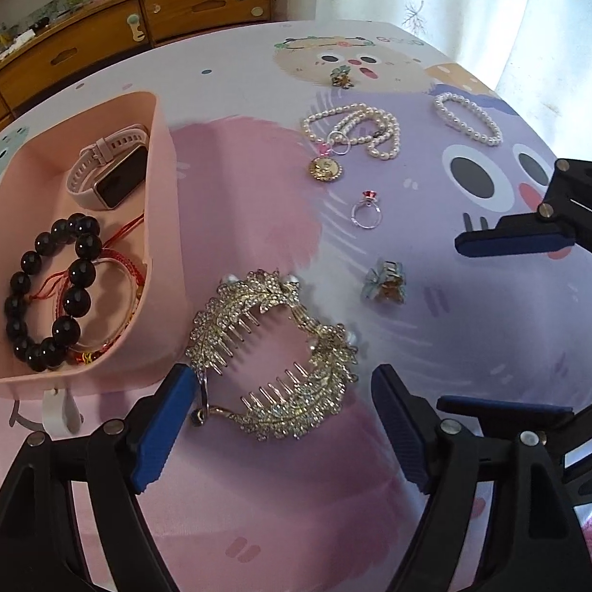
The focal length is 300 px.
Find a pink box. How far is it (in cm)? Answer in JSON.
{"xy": [42, 179], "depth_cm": 16.5}
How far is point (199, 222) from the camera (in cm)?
15.9
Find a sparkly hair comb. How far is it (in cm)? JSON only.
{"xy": [290, 411], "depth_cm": 11.7}
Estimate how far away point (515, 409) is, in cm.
7.8
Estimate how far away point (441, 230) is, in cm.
15.8
